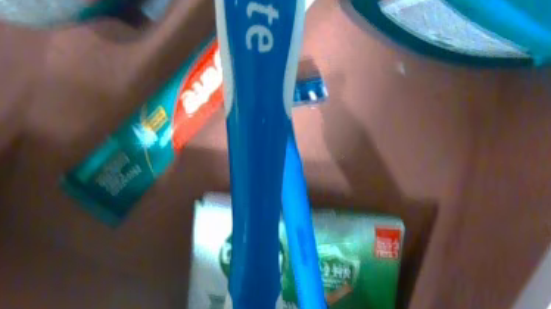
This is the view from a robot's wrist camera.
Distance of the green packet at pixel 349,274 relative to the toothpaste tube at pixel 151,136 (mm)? 103
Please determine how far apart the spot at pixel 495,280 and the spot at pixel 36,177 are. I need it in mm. 197
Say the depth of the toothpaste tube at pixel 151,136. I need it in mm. 201
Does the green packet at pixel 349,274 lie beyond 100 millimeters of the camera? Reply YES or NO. YES
